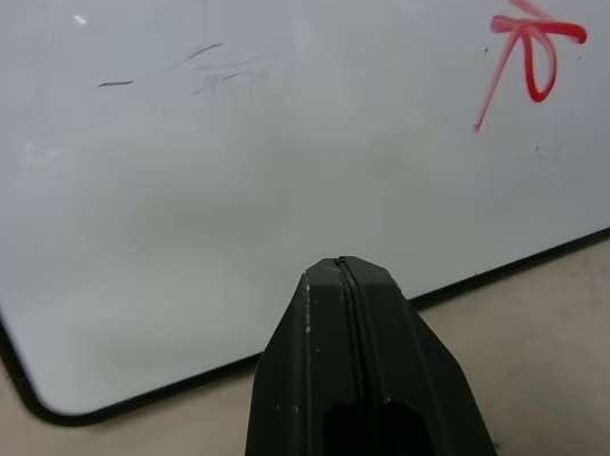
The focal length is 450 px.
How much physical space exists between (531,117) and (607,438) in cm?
10.2

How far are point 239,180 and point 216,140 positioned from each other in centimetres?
1.3

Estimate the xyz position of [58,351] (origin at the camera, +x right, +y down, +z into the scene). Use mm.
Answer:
(-67, 34, 119)

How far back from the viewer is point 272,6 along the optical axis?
0.375 feet

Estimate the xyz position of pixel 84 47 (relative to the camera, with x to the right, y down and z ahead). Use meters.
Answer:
(-0.050, -0.041, 0.101)

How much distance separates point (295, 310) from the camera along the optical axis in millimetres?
76

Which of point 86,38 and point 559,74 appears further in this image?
point 559,74

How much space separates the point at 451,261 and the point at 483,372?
0.132ft

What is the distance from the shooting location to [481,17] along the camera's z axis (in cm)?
13.8

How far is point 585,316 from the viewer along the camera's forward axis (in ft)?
0.52

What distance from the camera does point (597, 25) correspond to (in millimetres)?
156

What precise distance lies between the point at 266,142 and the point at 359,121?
0.095ft

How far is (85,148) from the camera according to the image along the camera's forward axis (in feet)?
0.35

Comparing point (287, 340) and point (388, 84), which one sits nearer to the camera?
point (287, 340)

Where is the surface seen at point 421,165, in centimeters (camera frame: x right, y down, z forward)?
(3.7, -2.0, 14.6)

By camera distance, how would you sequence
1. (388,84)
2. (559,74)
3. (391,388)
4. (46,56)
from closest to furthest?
(391,388) < (46,56) < (388,84) < (559,74)

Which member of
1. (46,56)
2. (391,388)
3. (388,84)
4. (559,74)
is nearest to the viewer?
(391,388)

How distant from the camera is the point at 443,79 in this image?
0.457 ft

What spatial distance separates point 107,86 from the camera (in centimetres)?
10.5

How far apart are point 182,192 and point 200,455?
0.07m

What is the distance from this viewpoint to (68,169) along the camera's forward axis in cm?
10.7

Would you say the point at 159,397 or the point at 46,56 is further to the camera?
the point at 159,397

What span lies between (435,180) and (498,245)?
4.2cm
